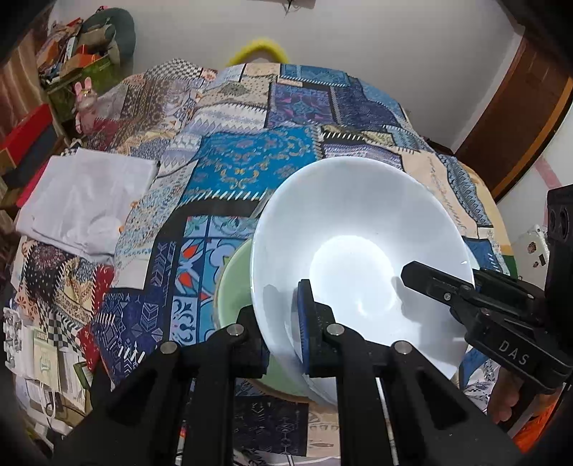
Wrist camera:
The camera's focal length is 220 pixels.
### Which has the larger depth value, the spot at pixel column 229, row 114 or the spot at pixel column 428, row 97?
I'd go with the spot at pixel column 428, row 97.

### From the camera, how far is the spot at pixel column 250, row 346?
7.2 cm from the camera.

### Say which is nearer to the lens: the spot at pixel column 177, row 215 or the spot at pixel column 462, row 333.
Looks like the spot at pixel column 462, row 333.

